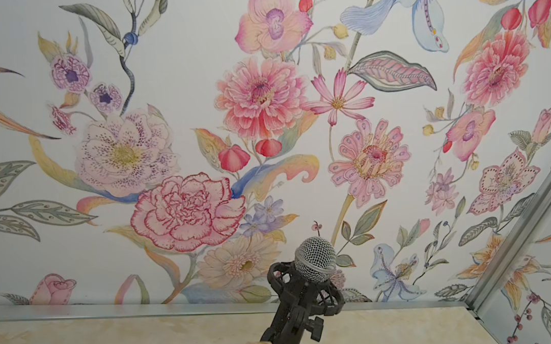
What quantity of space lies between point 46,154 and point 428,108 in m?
0.546

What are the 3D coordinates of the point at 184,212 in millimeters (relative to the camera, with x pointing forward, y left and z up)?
(507, 130, -57)

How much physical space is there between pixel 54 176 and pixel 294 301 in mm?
325

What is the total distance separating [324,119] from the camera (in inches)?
20.14

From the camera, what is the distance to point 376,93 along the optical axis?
1.715 feet

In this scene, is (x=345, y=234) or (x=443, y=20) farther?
(x=345, y=234)

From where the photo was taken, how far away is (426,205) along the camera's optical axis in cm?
66.0

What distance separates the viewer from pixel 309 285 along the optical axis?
0.378 metres

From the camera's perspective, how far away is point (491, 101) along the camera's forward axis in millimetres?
597

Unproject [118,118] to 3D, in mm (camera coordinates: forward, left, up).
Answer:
(437, 187, 58)

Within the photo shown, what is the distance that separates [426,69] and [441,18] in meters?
0.067

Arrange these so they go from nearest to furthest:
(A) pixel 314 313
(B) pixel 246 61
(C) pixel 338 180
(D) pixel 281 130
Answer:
(A) pixel 314 313
(B) pixel 246 61
(D) pixel 281 130
(C) pixel 338 180

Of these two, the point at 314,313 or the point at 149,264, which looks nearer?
the point at 314,313

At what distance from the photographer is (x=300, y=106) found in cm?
49.3

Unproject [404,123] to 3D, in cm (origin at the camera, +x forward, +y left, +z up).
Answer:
(56.1, -21.5, 7.3)

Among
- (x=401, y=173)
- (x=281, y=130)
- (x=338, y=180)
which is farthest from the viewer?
(x=401, y=173)

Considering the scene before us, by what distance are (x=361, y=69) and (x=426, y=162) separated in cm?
22.3

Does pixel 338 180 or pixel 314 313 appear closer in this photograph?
pixel 314 313

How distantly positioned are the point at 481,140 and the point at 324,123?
0.338m

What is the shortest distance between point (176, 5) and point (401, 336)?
63.9 centimetres

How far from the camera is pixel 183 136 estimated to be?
465 millimetres

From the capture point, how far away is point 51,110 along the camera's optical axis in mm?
415

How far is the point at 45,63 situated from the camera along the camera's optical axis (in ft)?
1.302
